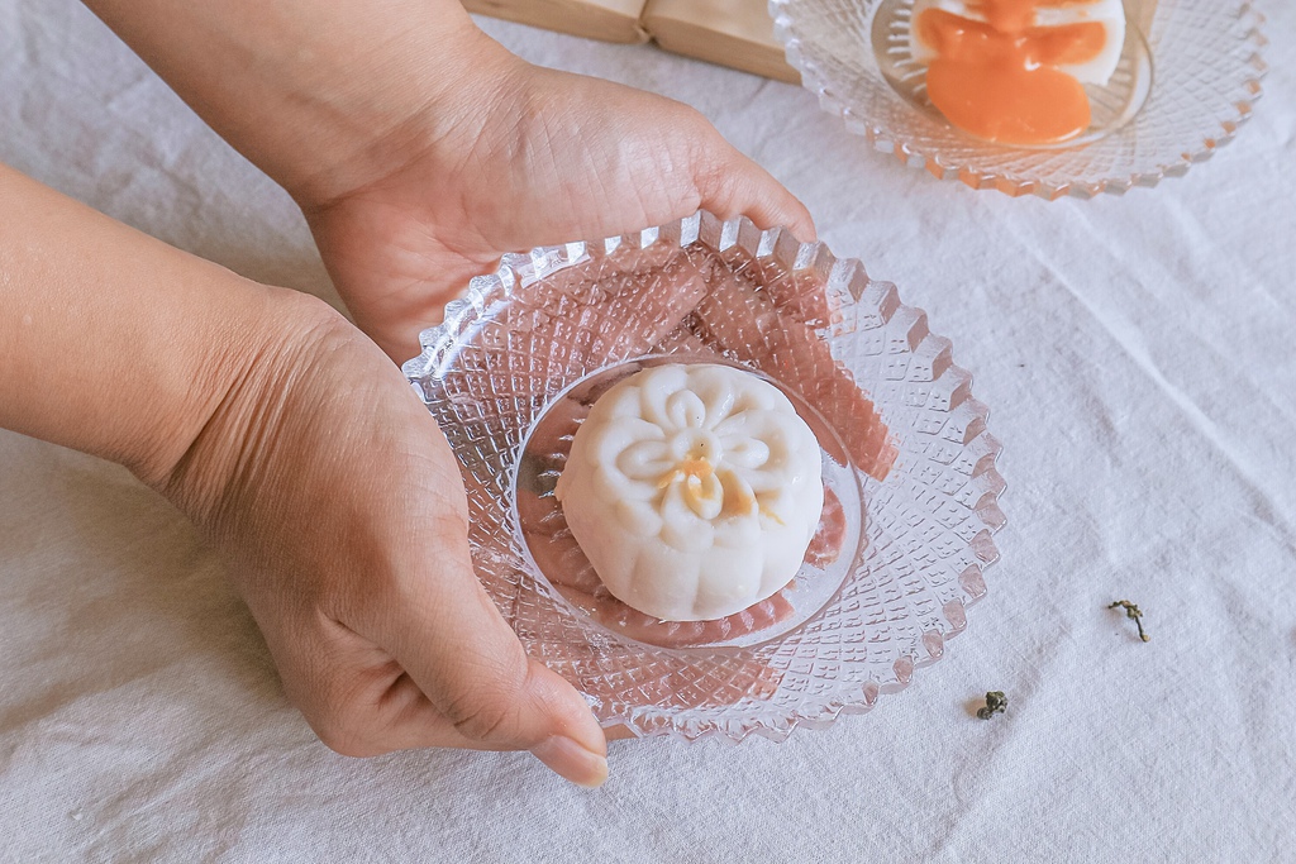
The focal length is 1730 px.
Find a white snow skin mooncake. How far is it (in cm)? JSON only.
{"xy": [694, 491], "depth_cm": 46.3}
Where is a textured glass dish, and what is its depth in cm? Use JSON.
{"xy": [804, 358], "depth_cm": 50.6}
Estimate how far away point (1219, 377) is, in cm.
54.6
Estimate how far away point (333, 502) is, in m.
0.431
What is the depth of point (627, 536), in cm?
46.0
